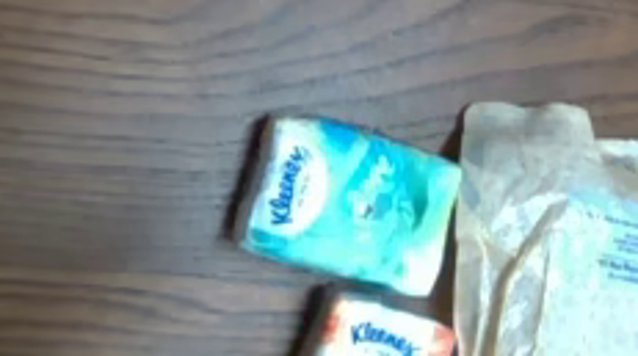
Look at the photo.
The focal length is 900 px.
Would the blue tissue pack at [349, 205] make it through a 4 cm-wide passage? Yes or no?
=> No.
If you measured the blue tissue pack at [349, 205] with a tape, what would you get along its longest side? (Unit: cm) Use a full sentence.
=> The longest measurement of the blue tissue pack at [349, 205] is around 7.4 cm.
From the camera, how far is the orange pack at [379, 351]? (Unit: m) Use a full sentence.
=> The distance from the camera to the orange pack at [379, 351] is 0.333 m.
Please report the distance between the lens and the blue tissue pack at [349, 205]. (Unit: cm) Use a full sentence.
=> In camera coordinates, the blue tissue pack at [349, 205] has a depth of 32.7 cm.
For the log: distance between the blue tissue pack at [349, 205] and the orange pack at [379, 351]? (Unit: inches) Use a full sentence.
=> A string stretched from the blue tissue pack at [349, 205] to the orange pack at [379, 351] would measure 2.2 in.
